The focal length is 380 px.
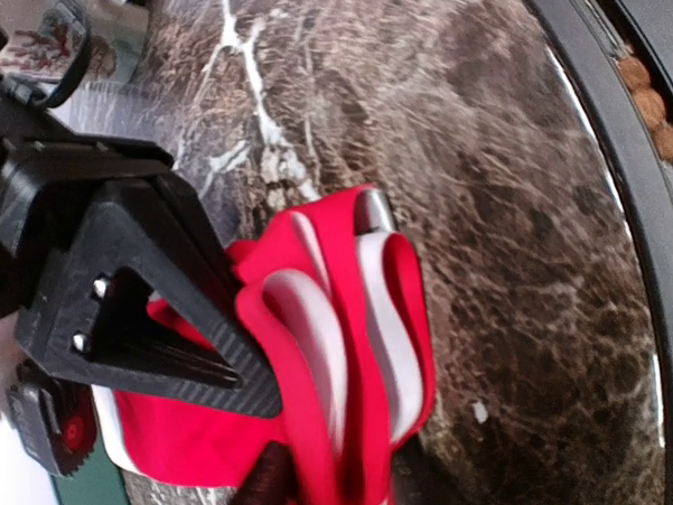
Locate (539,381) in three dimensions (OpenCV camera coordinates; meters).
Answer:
(0.043, 0.027, 0.071)

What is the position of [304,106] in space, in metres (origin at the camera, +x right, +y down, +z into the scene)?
(-0.011, -0.049, 0.122)

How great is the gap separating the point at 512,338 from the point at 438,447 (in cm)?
3.5

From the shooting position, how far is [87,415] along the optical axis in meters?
0.141

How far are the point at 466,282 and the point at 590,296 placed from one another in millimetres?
29

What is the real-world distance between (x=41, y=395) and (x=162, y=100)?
184mm

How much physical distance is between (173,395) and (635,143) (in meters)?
0.133

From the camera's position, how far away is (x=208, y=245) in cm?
11.1

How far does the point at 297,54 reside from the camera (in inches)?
4.90

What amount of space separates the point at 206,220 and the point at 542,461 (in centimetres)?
11.6

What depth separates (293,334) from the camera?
0.091 meters

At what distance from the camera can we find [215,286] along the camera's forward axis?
0.099 meters

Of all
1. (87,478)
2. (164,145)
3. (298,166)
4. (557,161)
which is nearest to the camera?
(557,161)

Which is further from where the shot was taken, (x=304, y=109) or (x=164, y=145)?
(x=164, y=145)

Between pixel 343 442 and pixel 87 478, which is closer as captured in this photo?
pixel 343 442

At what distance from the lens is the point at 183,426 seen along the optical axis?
14.3cm

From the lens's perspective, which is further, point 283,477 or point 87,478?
point 87,478

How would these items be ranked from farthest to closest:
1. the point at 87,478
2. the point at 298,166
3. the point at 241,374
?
the point at 87,478, the point at 298,166, the point at 241,374

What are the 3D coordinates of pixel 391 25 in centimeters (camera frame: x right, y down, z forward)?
(1.6, -6.5, 9.7)

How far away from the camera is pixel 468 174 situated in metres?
0.083

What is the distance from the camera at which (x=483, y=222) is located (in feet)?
0.267

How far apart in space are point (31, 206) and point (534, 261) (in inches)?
4.15

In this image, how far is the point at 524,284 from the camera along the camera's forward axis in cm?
7.5
